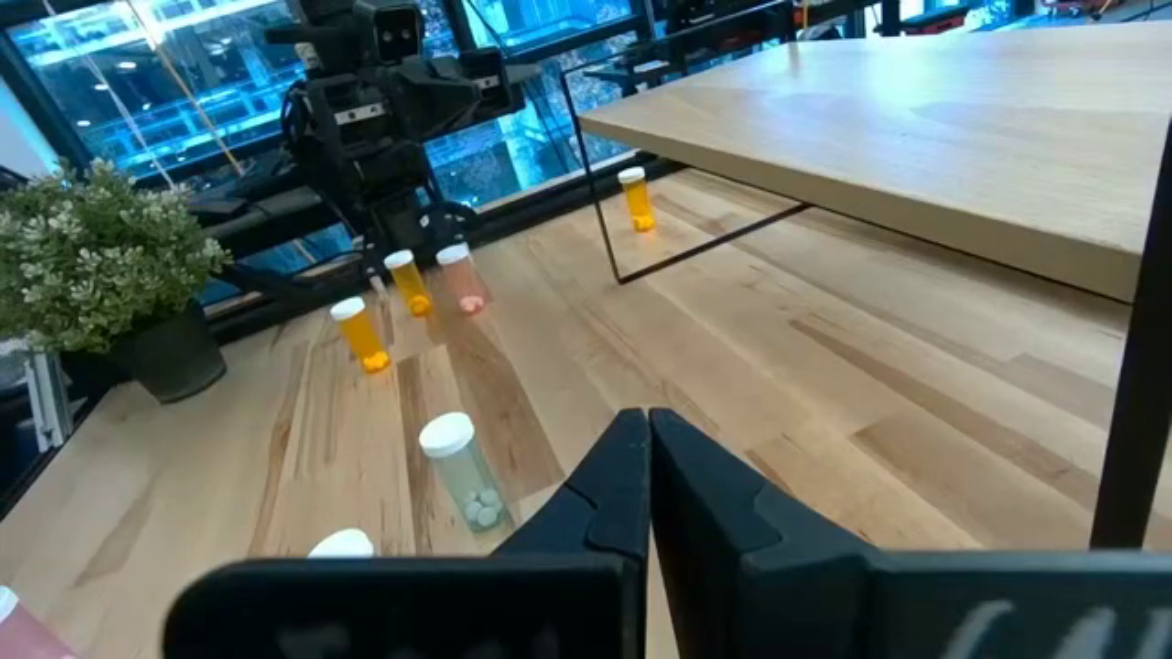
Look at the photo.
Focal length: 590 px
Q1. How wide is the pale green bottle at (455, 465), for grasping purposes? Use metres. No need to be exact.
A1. 0.02 m

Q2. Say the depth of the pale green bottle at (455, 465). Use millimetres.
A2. 288 mm

